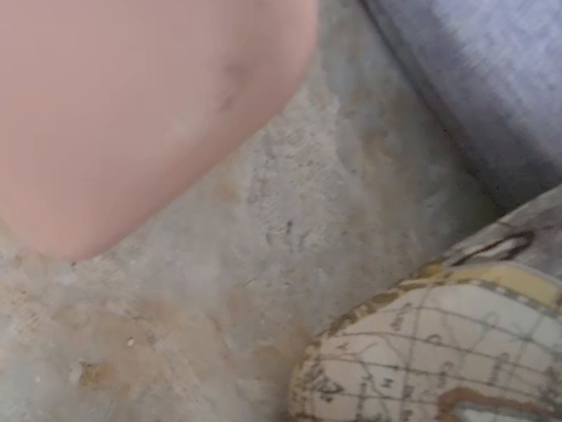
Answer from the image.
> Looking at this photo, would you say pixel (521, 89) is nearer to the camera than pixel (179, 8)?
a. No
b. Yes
a.
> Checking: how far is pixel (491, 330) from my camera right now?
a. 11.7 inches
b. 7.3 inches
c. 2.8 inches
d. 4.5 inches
d.
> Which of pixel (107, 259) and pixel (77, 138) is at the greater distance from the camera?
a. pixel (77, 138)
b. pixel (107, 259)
b.
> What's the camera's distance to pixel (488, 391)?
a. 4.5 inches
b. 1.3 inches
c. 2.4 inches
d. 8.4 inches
a.
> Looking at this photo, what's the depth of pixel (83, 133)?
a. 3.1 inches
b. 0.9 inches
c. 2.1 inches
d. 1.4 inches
a.
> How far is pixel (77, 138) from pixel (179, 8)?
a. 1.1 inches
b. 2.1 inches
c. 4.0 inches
a.
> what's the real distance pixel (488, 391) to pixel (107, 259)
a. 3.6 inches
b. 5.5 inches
a.
